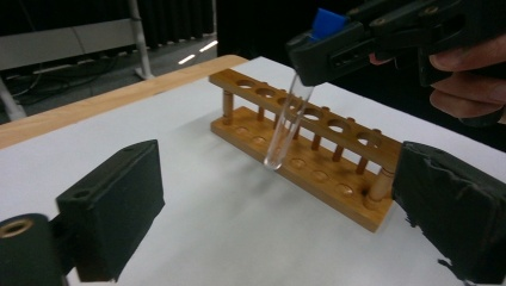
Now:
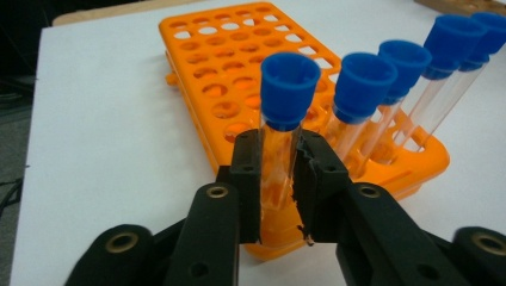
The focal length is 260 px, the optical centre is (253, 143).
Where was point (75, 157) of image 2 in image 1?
out of view
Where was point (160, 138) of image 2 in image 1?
out of view
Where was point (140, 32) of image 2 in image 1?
out of view
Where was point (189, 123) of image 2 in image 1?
out of view
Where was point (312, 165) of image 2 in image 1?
on the gripper
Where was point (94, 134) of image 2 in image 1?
out of view
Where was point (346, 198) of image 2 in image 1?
on the gripper
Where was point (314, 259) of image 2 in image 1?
out of view
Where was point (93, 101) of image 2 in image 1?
out of view
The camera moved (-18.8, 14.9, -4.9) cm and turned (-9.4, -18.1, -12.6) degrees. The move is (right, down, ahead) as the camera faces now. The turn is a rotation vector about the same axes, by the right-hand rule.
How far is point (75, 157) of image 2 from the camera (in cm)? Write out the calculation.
Same point in image 1: out of view, so can't triangulate
Estimated depth ≈ 20.3 cm
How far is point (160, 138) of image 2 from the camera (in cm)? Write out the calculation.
Same point in image 1: out of view, so can't triangulate
Estimated depth ≈ 21.7 cm
